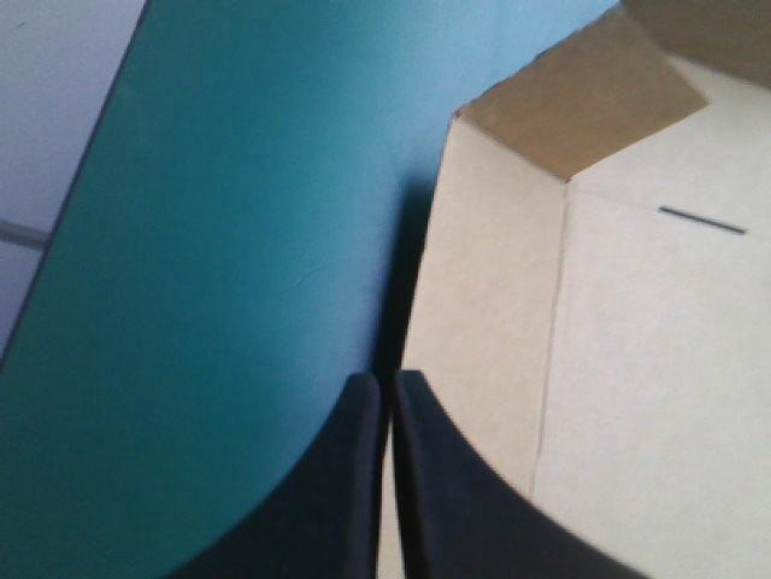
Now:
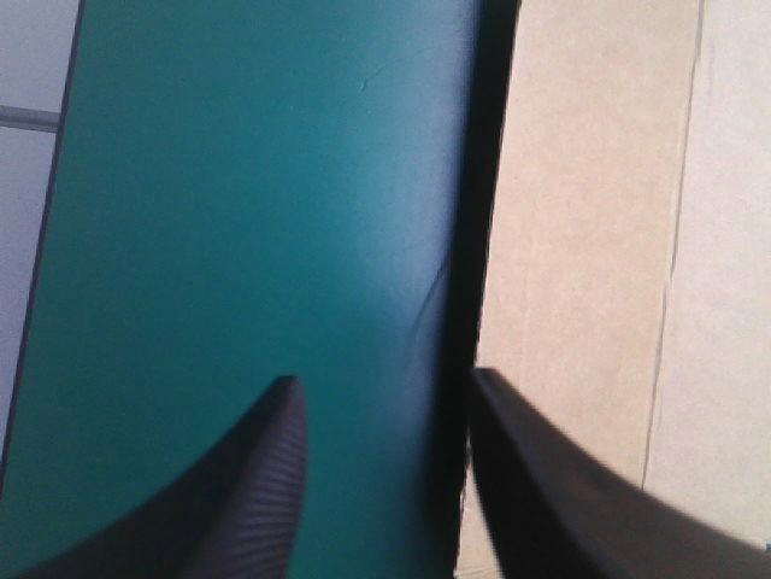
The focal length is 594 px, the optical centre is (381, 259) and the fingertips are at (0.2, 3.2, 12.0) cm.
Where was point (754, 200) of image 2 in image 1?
[603, 406]
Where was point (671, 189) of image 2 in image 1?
[538, 386]
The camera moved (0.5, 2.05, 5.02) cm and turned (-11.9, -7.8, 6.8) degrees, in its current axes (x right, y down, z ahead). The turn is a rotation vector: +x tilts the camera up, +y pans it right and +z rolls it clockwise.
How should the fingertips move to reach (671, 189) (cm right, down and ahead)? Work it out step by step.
Match in image 1: (538, 386)
Lens distortion: small
Corrected for the turn = (538, 386) rotated by (11.9, 7.8, -6.8) degrees = (632, 239)
Disparity in y = 239 - 189 = 50 px
Pixels from centre = 239 - 259 = -20 px
Depth = (focal length * move down - pixels from centre * move ahead) / disparity = (594 * 2.05 - (-20) * 5.02) / 50 = (1217.7 - (-100.4)) / 50 = 1318.1 / 50 = 26.4 cm
Right of the camera = (x - centre x) * depth / focal length = (671 - 381) * 26.4 / 594 = 12.9 cm
Down from the camera = (y - centre y) * depth / focal length = (189 - 259) * 26.4 / 594 = -3.1 cm
From the fingertips = (right, down, depth) - fingertips = (12.9, -3.1, 26.4) - (0.2, 3.2, 12.0) = (12.7, -6.3, 14.4) cm
If I closed now, would that point be between the fingertips? no
